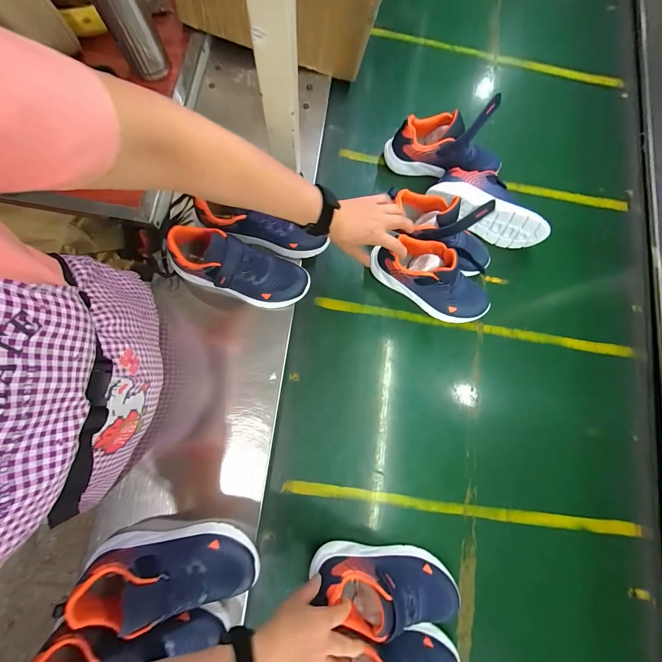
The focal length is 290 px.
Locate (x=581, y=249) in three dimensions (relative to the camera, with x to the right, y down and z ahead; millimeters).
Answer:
(654, -212, 757)

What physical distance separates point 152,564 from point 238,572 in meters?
0.122

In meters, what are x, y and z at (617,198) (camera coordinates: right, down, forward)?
(0.670, -0.311, 0.680)

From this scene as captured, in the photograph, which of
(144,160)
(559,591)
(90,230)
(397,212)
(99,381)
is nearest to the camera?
(144,160)

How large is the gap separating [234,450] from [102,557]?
0.220 m

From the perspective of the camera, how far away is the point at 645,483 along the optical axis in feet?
1.888

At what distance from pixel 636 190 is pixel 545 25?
2.044ft

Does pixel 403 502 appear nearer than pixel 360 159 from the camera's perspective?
Yes

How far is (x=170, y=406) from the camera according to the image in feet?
1.760

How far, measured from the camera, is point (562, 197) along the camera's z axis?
680 mm

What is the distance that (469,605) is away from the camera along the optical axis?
52.3 centimetres

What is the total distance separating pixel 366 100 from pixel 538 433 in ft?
3.095

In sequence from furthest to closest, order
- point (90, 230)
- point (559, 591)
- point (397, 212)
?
point (559, 591)
point (90, 230)
point (397, 212)

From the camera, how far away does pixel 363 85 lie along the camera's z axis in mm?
759

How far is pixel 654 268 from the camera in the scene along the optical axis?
25.92 inches

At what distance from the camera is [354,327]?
0.596 metres

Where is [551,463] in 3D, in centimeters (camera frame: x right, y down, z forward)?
(47.8, 28.7, 63.0)

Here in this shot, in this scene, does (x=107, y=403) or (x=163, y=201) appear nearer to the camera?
(x=107, y=403)

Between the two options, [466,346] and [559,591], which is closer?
[466,346]

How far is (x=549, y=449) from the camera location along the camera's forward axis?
645mm

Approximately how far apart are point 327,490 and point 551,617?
2.234 feet

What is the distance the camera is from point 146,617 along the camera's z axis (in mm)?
377

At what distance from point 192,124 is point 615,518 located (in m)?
0.940
